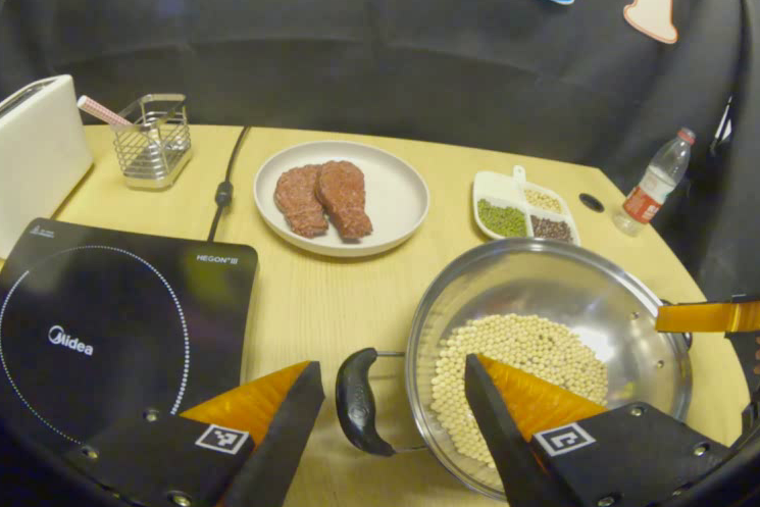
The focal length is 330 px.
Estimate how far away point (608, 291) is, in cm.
27.5
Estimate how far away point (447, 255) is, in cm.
36.6
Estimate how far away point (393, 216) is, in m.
0.390
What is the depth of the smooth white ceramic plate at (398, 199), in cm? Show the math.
True size ≈ 21.1 cm
Edges: (255, 198), (429, 198)
Size in pixels = 429 - 255 = 174 px
Distance = focal length × true size / size in pixels = 330 × 21.1 / 174 = 40.0 cm
